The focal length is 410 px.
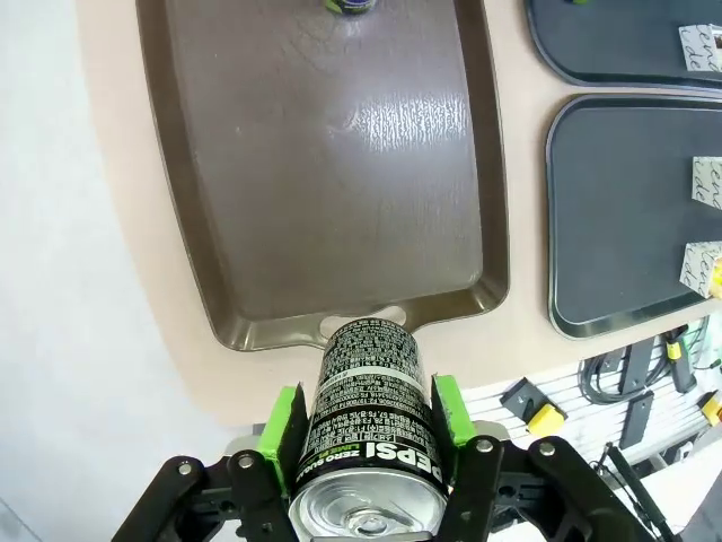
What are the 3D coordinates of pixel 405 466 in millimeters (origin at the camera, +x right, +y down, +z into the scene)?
(13, 53, 105)

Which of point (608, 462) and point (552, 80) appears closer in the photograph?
point (552, 80)

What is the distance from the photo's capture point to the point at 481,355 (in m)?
0.429

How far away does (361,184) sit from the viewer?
1.156ft

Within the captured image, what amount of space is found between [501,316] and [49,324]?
0.535 metres

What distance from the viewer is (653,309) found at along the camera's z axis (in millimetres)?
419

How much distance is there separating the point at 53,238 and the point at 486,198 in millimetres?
452

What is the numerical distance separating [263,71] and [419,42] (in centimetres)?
13.4

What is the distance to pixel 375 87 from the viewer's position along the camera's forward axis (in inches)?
12.60

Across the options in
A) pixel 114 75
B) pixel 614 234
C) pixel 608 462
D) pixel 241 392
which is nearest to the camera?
pixel 114 75

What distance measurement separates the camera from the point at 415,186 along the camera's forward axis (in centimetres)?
35.5

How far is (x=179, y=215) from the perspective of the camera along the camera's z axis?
333 millimetres

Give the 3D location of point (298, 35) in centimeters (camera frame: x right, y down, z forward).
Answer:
(-5.2, -20.1, 29.9)

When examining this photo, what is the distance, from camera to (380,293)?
15.52 inches

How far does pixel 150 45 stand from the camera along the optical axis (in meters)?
0.277

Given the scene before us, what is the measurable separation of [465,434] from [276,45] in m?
0.321

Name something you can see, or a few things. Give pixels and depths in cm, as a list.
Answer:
- brown tray (315, 168): 34.5 cm
